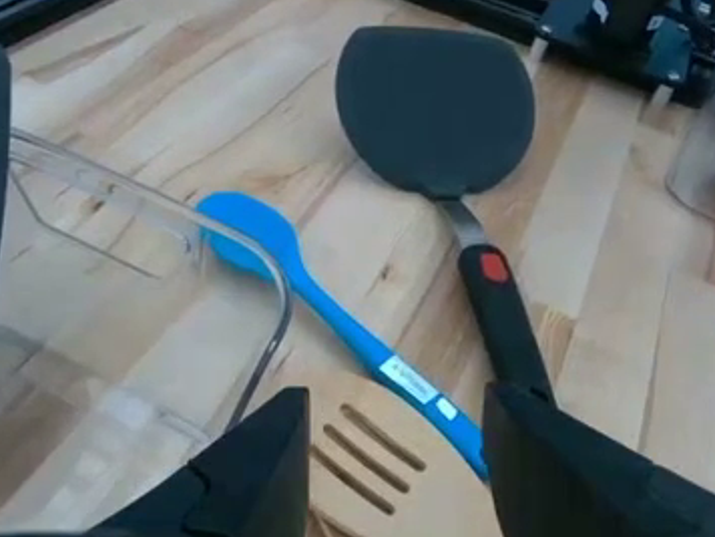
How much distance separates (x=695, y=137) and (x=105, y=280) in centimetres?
41.8

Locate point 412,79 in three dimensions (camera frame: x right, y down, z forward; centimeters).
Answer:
(3.4, -11.6, 40.8)

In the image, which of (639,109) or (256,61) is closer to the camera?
(256,61)

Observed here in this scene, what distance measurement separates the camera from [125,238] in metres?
0.337

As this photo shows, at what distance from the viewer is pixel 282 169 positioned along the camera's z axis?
1.308 ft

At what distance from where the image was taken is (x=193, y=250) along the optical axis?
0.340 meters

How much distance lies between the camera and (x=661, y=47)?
550 mm

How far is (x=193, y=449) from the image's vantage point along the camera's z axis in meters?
0.262

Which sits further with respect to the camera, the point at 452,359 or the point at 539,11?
the point at 539,11

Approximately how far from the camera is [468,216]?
0.383 m

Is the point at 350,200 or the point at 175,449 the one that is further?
the point at 350,200

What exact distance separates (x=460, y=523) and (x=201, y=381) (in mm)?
126

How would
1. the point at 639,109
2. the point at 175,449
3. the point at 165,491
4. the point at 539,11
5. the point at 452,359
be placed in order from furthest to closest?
1. the point at 539,11
2. the point at 639,109
3. the point at 452,359
4. the point at 175,449
5. the point at 165,491

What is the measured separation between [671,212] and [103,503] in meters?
0.386

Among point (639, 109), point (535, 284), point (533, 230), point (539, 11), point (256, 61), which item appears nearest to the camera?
point (535, 284)

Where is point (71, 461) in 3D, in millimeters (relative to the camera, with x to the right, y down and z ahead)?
(-113, 76, 250)

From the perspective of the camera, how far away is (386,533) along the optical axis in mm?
236

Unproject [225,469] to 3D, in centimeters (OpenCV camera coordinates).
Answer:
(-1.5, 2.3, 7.3)

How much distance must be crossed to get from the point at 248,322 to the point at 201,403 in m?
0.050

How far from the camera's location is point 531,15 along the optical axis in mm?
580

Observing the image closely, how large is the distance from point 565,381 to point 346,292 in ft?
0.388

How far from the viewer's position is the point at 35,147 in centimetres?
21.4

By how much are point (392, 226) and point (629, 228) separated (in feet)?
0.517
